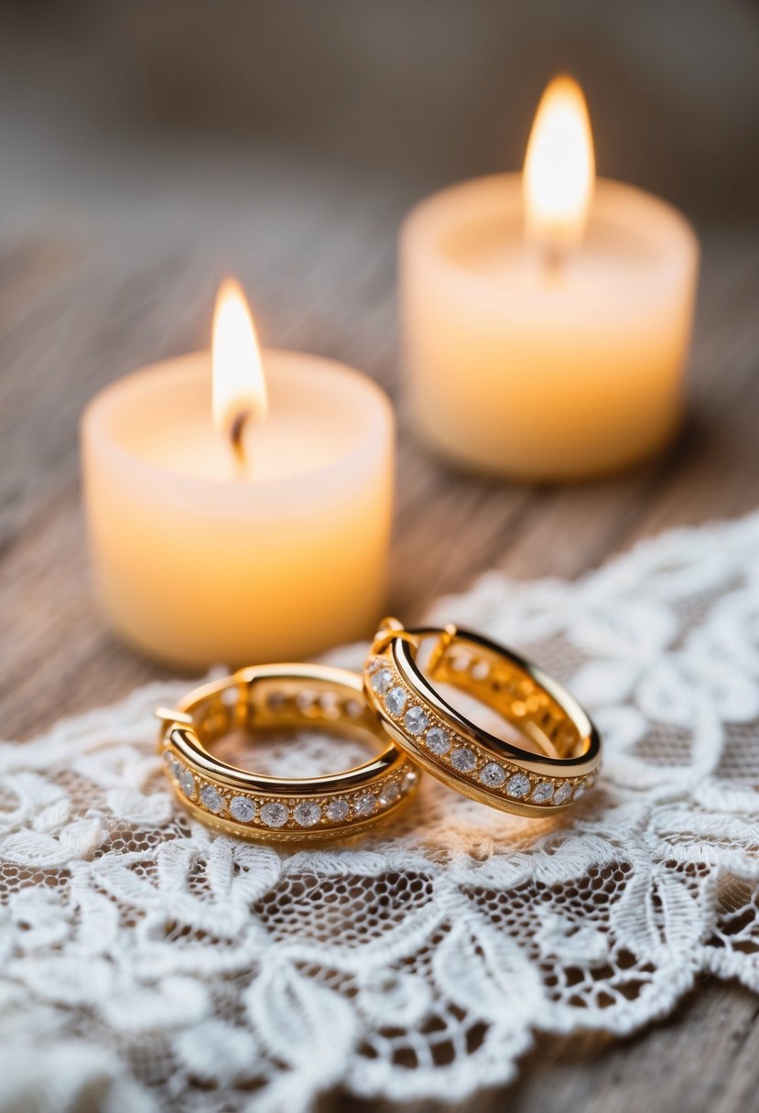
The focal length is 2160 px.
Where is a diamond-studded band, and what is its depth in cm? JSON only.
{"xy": [275, 794], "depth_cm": 19.2}
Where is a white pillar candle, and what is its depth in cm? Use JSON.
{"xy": [547, 313], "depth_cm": 24.9}
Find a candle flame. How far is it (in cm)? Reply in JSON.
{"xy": [560, 168], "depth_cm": 26.2}
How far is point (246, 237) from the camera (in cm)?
31.1
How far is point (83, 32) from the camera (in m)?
0.350
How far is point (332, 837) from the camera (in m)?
0.195
